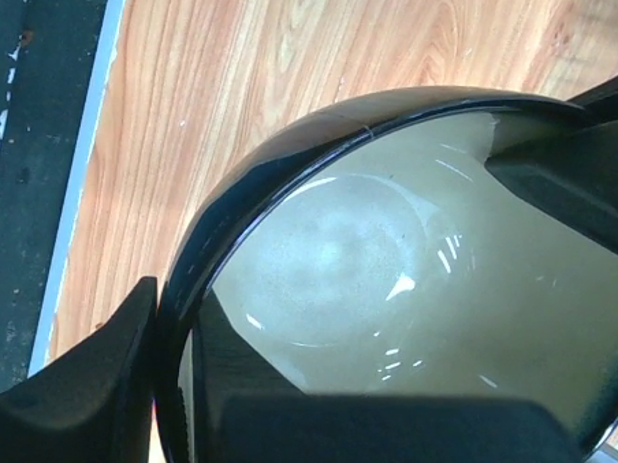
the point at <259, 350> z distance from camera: 18 centimeters.
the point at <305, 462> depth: 3 centimeters.
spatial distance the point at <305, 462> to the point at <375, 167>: 14 centimeters.
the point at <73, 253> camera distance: 24 centimeters.
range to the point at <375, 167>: 17 centimeters.
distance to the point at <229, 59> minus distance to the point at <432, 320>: 6 centimeters.
